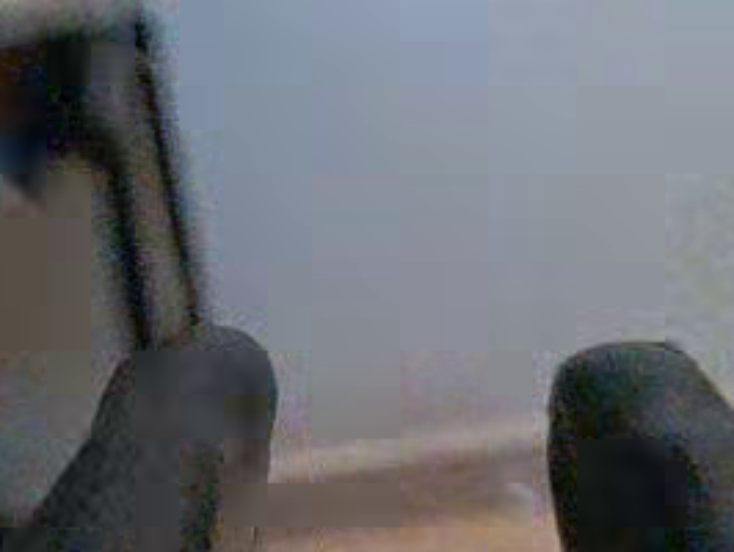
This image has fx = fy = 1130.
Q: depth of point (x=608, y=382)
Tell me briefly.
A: Around 8.9 cm.
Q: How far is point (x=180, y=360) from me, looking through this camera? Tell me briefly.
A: Approximately 8.9 cm.
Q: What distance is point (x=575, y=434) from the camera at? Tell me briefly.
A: The camera is 9.2 cm from point (x=575, y=434).
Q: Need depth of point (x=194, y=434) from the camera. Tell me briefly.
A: Estimated at 7.7 cm.
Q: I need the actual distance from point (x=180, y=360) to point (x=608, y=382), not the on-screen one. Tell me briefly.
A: About 3.4 cm, straight-line.
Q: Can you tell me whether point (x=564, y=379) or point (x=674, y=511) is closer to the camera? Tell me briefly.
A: I'd say point (x=674, y=511).
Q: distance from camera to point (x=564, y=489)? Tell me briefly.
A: It's roughly 9.5 cm from the lens.
